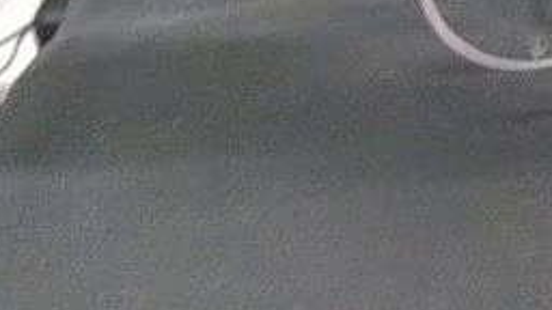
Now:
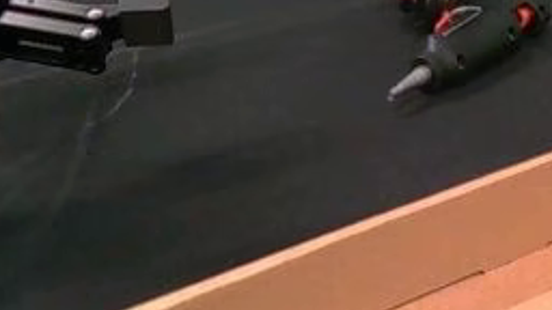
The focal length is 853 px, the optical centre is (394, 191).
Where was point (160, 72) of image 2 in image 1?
out of view
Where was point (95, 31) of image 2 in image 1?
out of view
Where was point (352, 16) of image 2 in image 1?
out of view
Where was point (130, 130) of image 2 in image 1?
out of view
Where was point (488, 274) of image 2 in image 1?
out of view
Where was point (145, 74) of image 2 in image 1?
out of view
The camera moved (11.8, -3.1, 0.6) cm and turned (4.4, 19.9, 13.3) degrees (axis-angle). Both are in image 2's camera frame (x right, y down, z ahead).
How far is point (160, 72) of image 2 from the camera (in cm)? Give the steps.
In image 1: out of view, so can't triangulate
Depth ≈ 47.4 cm
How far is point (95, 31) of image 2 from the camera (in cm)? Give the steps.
In image 1: out of view, so can't triangulate
Depth ≈ 30.4 cm
